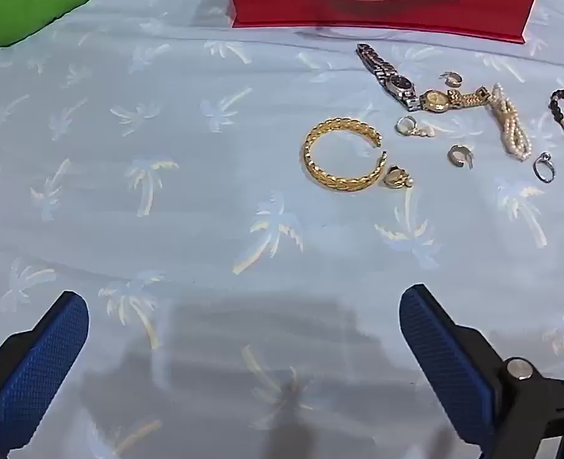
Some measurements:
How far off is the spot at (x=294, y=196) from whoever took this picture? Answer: About 24.3 centimetres.
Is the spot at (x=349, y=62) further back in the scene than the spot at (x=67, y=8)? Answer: No.
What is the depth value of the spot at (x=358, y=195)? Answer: About 24.0 centimetres.
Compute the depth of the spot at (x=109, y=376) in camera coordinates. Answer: About 18.9 centimetres.
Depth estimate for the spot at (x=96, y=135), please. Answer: About 29.0 centimetres.
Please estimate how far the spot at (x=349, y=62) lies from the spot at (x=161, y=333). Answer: About 26.5 centimetres.
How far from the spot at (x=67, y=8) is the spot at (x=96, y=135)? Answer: About 34.2 centimetres.
